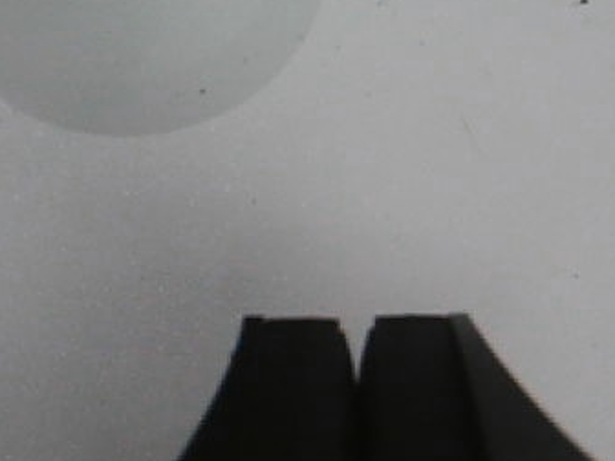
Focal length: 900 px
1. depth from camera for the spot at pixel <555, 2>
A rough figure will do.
Roughly 32 cm from the viewpoint.
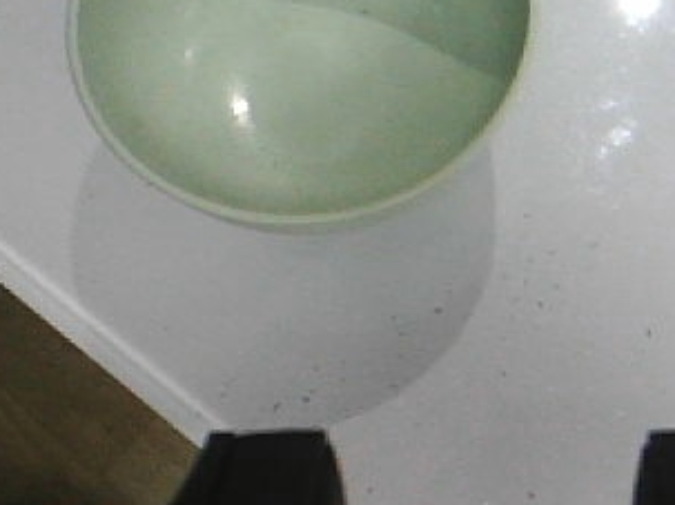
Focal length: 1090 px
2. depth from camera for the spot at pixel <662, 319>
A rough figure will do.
Roughly 34 cm from the viewpoint.
